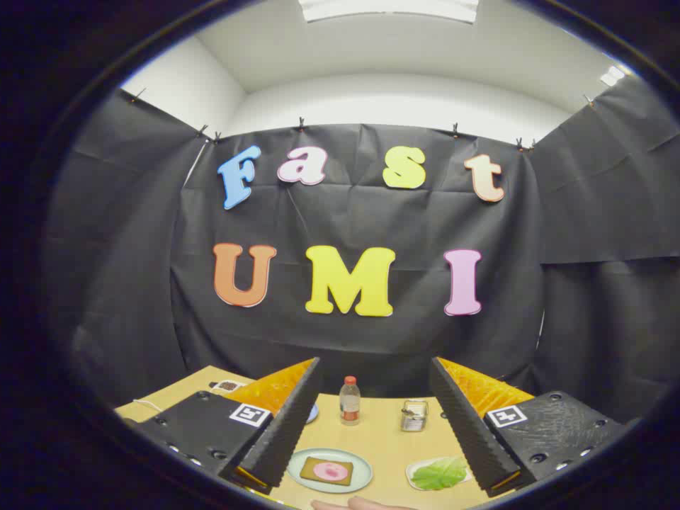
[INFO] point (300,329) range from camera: 90.6cm.
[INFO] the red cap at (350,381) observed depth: 53.0cm.
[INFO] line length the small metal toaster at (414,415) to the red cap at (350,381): 24.7cm.
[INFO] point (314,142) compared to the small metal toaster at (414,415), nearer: The small metal toaster at (414,415).
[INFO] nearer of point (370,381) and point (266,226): Point (370,381).
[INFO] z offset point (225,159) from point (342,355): 20.3cm.
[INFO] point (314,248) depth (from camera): 93.3cm.
